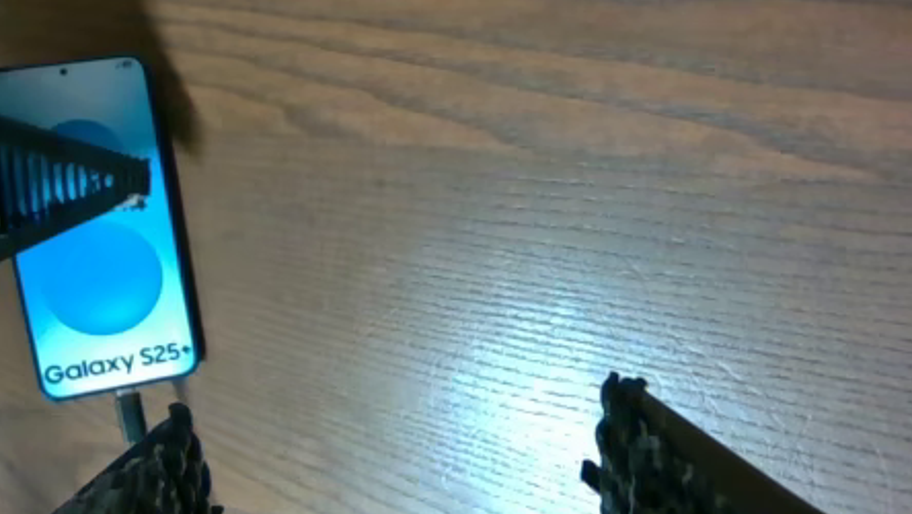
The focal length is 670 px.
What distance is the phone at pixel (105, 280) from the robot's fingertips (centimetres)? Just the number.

25.1

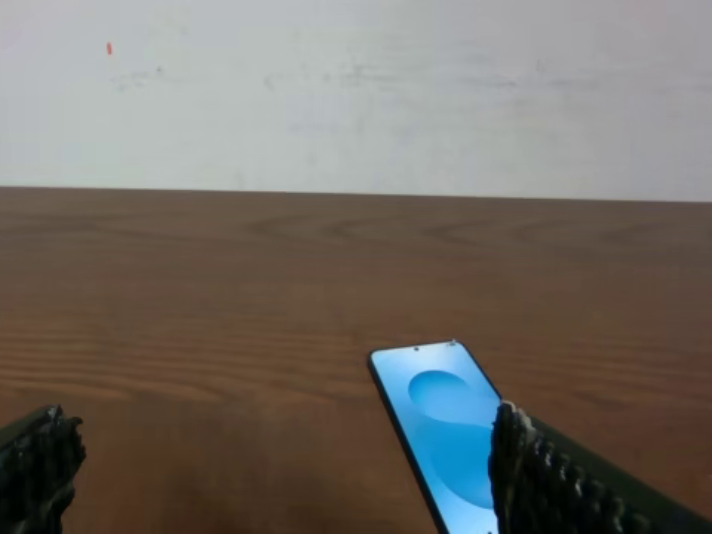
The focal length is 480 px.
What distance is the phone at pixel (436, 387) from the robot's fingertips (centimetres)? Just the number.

25.0

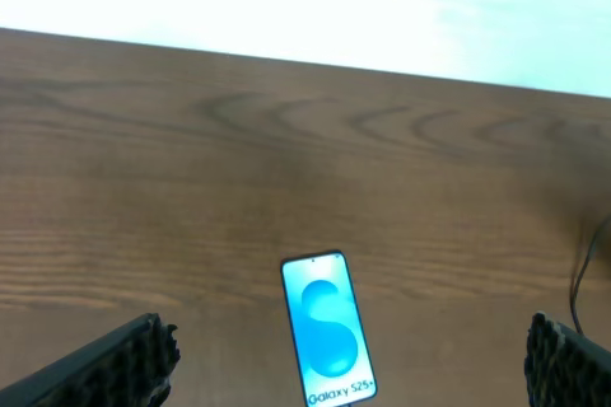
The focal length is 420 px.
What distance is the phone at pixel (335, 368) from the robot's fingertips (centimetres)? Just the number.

36.0

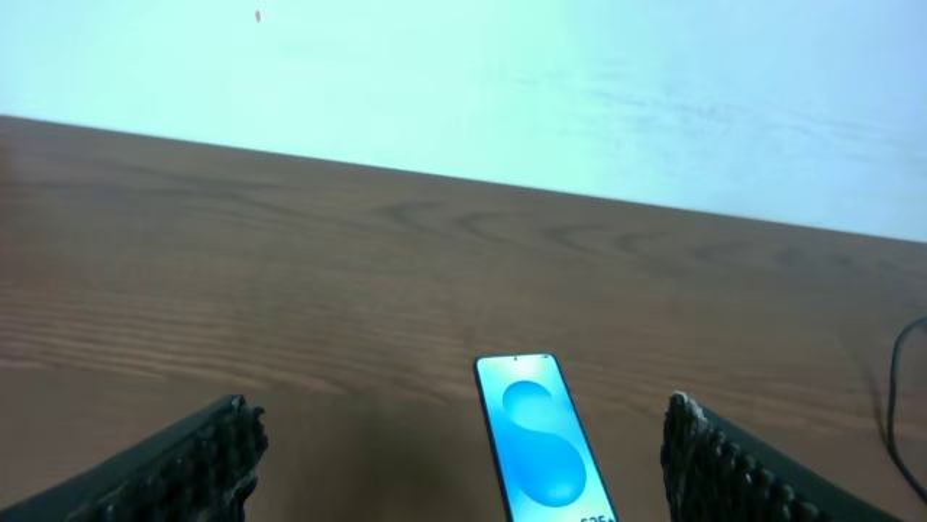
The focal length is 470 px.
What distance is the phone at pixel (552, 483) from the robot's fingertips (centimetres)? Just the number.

27.5

